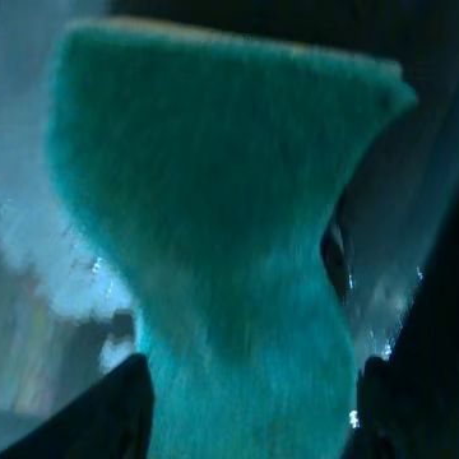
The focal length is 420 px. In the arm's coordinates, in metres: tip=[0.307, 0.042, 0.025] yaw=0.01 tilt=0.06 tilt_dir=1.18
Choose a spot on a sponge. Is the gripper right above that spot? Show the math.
Sponge: pixel (226, 218)
Going straight down, the gripper lands at: (251, 355)
Gap right in the picture ≈ -0.006 m
Gap up in the picture ≈ 0.036 m
Picture right, in the arm's axes = (cos(yaw), sin(yaw)) = (cos(0.01), sin(0.01)) = (1.000, 0.010)
Picture up, in the arm's axes = (-sin(yaw), cos(yaw)) = (-0.010, 1.000)
Move = gap right × picture right + gap up × picture up = -0.006 × (1.000, 0.010) + 0.036 × (-0.010, 1.000) = (-0.006, 0.036) m
Target = tip + move = (0.307, 0.042) + (-0.006, 0.036) = (0.301, 0.078) m
Distance to move = √((-0.006)² + 0.036²) = 0.036 m
Lined up (within 0.02 m)? 0.036 ≥ 0.02, so no
